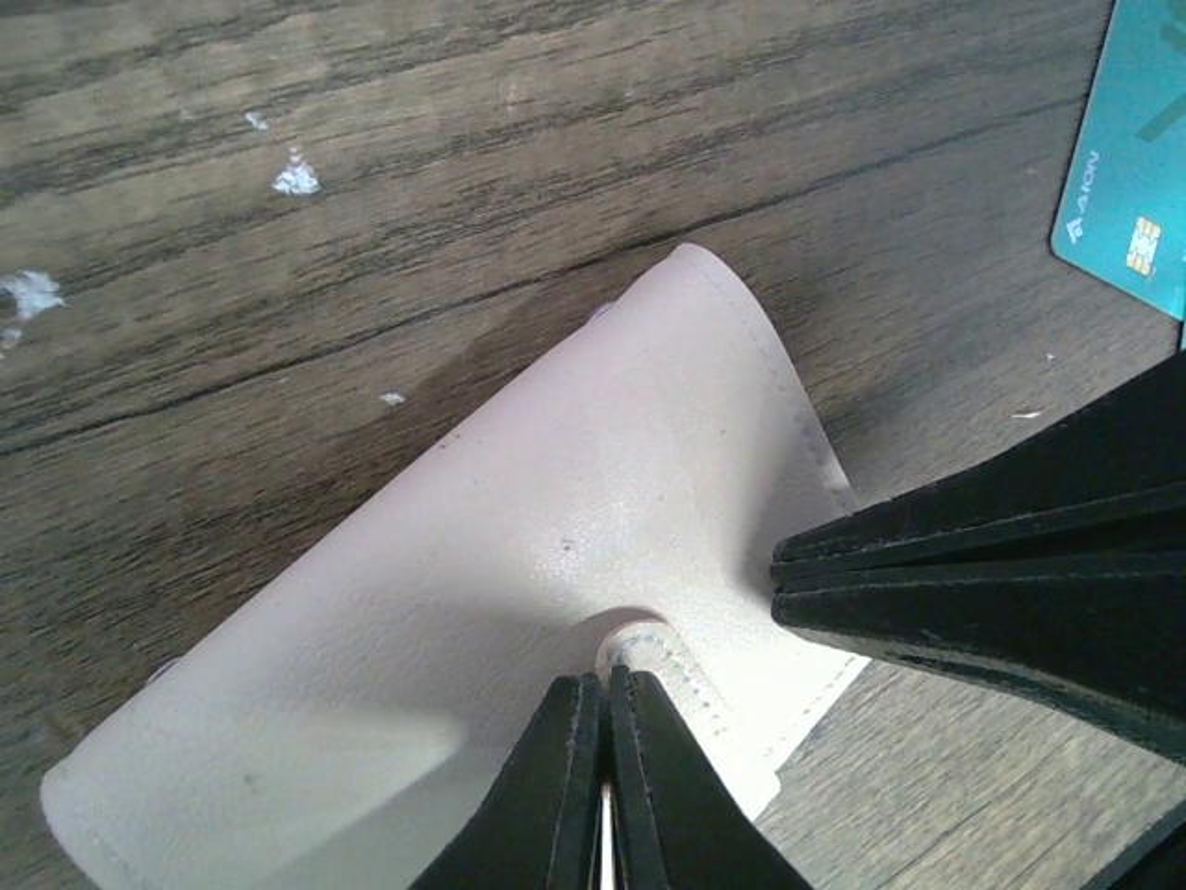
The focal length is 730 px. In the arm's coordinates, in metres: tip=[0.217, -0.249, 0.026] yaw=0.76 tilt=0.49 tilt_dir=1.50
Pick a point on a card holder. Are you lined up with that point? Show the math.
Card holder: at (556, 520)
Where the gripper would land: (555, 658)
Gap right in the image ≈ -0.006 m
Gap up in the image ≈ 0.026 m
Image right, in the arm's axes = (cos(yaw), sin(yaw)) = (cos(0.76), sin(0.76)) = (0.725, 0.689)
Image up, in the arm's axes = (-sin(yaw), cos(yaw)) = (-0.689, 0.725)
Move = gap right × image right + gap up × image up = -0.006 × (0.725, 0.689) + 0.026 × (-0.689, 0.725) = (-0.022, 0.015) m
Target = tip + move = (0.217, -0.249) + (-0.022, 0.015) = (0.195, -0.234) m
Length of the move = √((-0.022)² + 0.015²) = 0.027 m
Lined up (within 0.02 m)? 0.027 ≥ 0.02, so no
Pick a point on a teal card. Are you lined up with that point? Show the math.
Teal card: at (1131, 167)
Where the gripper would land: (555, 658)
Gap right in the image ≈ 0.127 m
Gap up in the image ≈ 0.087 m
Image right, in the arm's axes = (cos(yaw), sin(yaw)) = (cos(0.76), sin(0.76)) = (0.725, 0.689)
Image up, in the arm's axes = (-sin(yaw), cos(yaw)) = (-0.689, 0.725)
Move = gap right × image right + gap up × image up = 0.127 × (0.725, 0.689) + 0.087 × (-0.689, 0.725) = (0.032, 0.151) m
Target = tip + move = (0.217, -0.249) + (0.032, 0.151) = (0.249, -0.098) m
Length of the move = √(0.032² + 0.151²) = 0.154 m
Lined up (within 0.02 m)? 0.154 ≥ 0.02, so no
